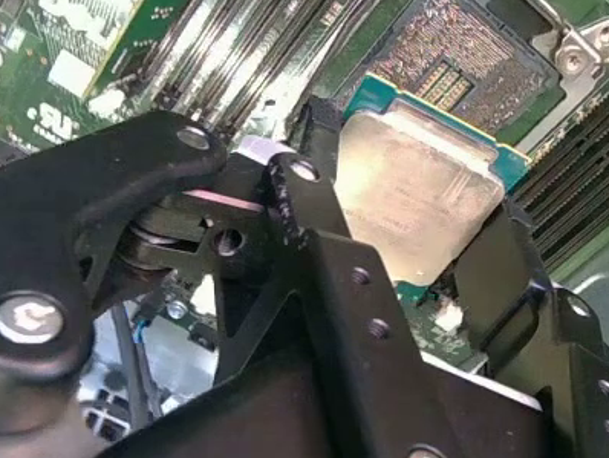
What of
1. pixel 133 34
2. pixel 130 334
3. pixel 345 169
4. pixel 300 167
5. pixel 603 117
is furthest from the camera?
pixel 130 334

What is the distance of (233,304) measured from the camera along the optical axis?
0.11m

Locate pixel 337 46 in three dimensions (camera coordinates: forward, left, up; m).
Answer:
(0.185, -0.010, 0.056)

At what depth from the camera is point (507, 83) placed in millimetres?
184

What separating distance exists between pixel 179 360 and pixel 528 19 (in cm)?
21.1

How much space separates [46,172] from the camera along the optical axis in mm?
83

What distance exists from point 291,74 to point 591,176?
10.7 cm

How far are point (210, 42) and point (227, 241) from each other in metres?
0.10

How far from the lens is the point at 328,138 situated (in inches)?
4.95

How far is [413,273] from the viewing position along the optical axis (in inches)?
6.18

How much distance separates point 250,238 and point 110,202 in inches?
1.11

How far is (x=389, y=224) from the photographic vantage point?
0.15 meters

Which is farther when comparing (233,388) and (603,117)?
(603,117)

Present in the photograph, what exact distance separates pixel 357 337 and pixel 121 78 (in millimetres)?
133

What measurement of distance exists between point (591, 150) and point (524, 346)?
0.11m

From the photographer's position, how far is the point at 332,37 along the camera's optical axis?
0.604ft

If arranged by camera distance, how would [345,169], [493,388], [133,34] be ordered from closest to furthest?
1. [493,388]
2. [345,169]
3. [133,34]

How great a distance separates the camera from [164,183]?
0.10 m

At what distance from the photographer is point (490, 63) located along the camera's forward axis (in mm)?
181

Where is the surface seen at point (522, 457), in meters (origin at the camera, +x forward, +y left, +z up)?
(0.077, -0.028, -0.030)

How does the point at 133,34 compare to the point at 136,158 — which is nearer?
the point at 136,158

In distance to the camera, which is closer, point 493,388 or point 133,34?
point 493,388

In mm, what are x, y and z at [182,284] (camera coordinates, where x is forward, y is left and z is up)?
(247, 47, -22)
